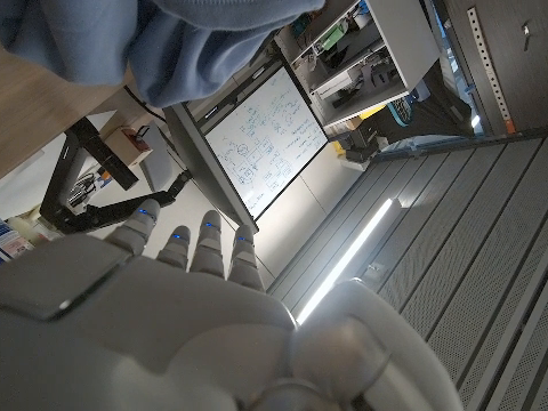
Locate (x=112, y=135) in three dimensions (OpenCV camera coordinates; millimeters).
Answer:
(-578, -232, 879)

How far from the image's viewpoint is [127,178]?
0.508 meters

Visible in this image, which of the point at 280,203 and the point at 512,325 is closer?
the point at 512,325

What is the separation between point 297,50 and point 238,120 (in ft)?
2.658

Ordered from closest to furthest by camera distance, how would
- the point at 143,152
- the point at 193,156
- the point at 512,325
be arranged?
the point at 193,156, the point at 143,152, the point at 512,325

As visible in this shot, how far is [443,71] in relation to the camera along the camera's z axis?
1867mm

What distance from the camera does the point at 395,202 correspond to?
6.760ft

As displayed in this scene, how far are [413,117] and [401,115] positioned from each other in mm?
90

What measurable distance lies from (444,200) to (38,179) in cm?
220.0

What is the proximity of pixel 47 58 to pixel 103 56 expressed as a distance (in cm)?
4.6

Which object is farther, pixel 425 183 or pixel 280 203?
pixel 280 203

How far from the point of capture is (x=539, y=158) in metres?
1.654

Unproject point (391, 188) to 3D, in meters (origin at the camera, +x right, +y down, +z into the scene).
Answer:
(1.027, -0.134, 2.298)

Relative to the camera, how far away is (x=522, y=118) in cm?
176.3

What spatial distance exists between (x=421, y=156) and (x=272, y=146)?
1331 millimetres

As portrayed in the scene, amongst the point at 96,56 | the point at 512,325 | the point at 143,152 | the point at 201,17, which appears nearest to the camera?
the point at 201,17

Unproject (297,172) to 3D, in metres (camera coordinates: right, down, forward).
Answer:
(0.201, -0.266, 2.262)

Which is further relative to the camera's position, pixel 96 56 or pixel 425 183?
pixel 425 183

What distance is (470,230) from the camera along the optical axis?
1599 millimetres

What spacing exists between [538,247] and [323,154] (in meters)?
1.659

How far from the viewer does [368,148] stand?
2.340 metres

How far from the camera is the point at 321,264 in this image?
2.227 meters

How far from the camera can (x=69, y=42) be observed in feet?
0.587
